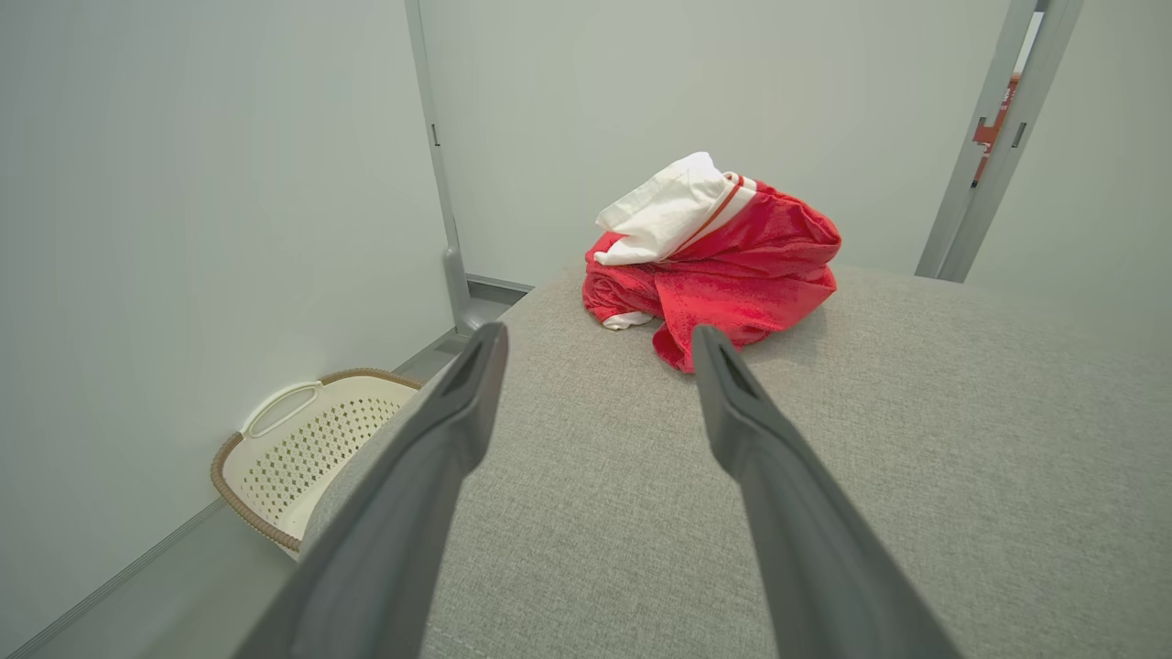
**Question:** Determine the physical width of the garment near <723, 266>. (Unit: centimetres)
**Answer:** 18.1 centimetres

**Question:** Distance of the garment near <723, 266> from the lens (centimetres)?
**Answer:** 34.0 centimetres

